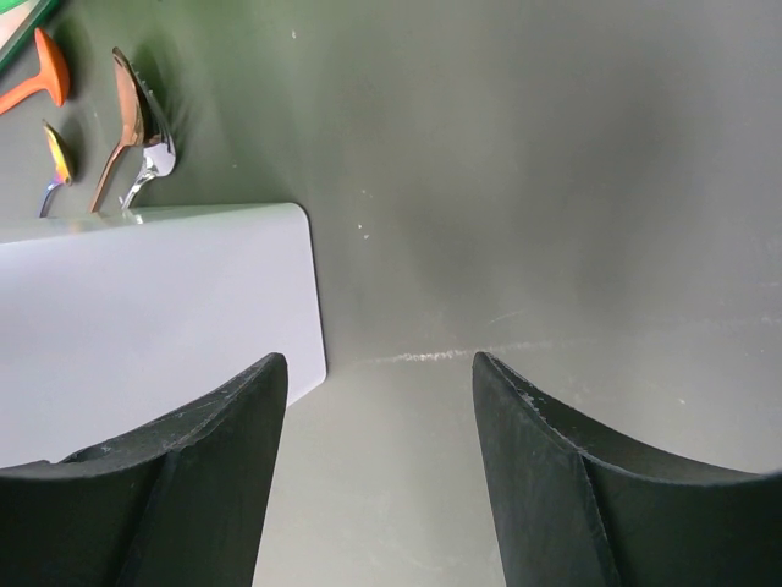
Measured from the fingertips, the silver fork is 185 mm away.
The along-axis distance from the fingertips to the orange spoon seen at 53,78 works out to 197 mm.
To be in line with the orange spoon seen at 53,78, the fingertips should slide 194 mm to the left.
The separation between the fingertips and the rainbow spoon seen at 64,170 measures 279 mm.
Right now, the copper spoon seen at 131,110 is 200 mm from the gripper tips.
